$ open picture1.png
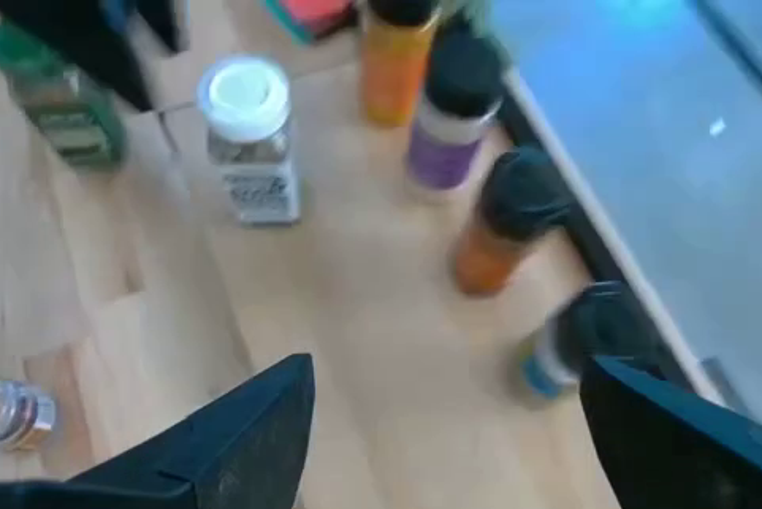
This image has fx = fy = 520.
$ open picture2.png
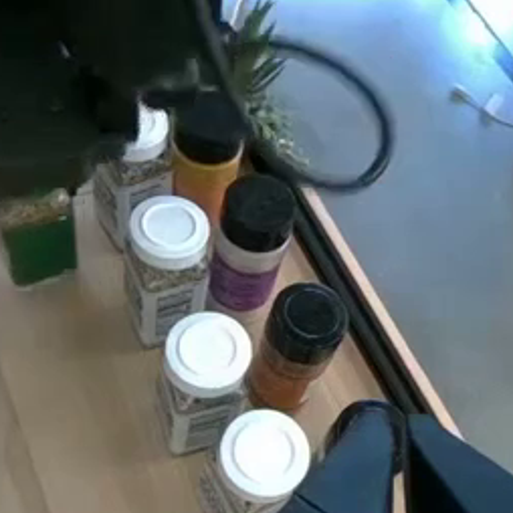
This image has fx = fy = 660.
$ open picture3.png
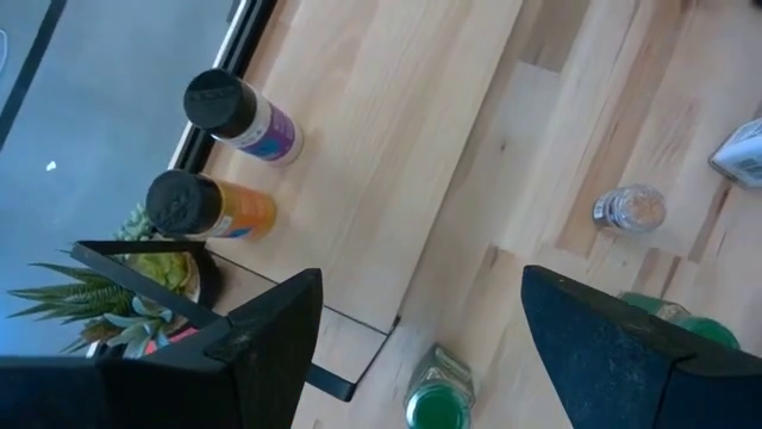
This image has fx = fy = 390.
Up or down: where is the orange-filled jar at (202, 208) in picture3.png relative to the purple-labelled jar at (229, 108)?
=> down
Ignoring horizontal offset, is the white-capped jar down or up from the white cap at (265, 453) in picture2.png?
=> up
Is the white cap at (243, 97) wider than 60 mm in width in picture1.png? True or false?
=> false
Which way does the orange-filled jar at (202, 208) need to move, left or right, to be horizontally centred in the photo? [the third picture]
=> right
